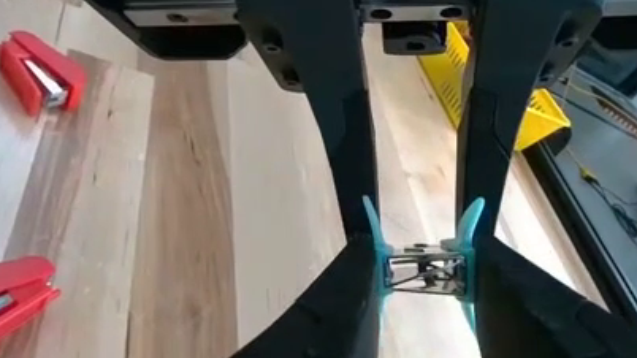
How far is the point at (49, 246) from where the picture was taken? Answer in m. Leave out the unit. 0.211
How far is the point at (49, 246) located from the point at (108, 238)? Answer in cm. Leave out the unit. 2.1
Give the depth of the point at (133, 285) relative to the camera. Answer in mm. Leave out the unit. 216
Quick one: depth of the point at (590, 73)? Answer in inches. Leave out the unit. 183.6
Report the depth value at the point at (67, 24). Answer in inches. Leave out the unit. 11.7
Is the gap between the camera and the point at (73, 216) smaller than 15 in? Yes.
